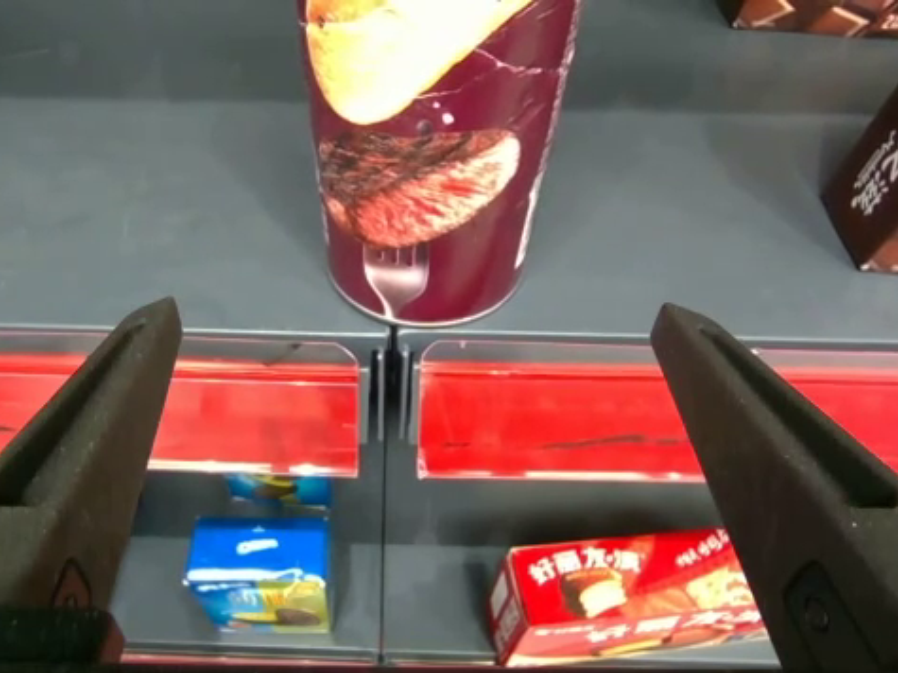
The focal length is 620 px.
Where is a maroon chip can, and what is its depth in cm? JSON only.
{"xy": [437, 72], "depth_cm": 13.3}
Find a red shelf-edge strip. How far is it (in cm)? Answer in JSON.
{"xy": [517, 418], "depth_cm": 19.2}
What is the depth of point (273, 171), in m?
0.25
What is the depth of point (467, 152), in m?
0.15
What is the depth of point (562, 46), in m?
0.14
